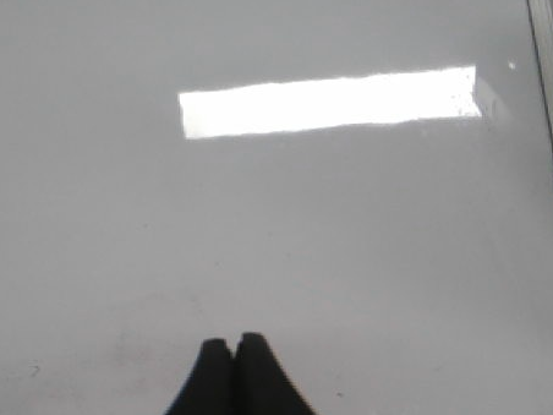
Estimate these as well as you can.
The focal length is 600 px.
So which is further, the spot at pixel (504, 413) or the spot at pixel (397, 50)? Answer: the spot at pixel (397, 50)
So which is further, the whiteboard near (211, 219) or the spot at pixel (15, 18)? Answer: the spot at pixel (15, 18)
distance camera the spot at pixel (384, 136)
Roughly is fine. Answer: 28 centimetres
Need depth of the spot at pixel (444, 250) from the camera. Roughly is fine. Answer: 26 centimetres
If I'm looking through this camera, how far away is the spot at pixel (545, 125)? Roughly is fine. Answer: 27 centimetres
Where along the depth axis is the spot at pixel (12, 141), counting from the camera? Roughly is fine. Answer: 29 centimetres
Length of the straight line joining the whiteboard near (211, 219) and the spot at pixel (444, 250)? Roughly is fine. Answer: 10 centimetres
